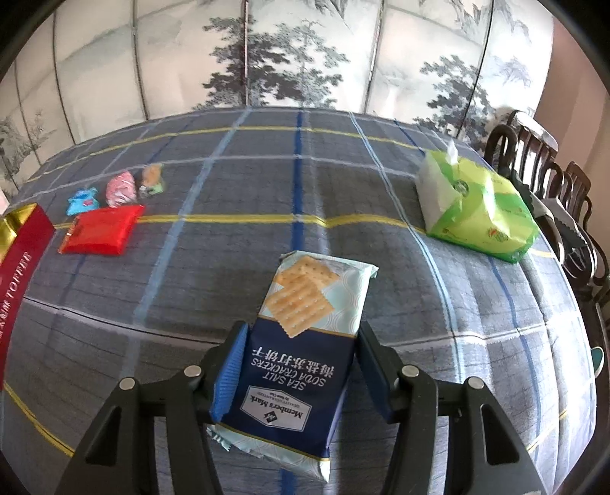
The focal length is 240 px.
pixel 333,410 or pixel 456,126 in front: pixel 333,410
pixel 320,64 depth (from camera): 0.647 m
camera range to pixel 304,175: 0.237 m
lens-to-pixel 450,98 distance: 0.688 m
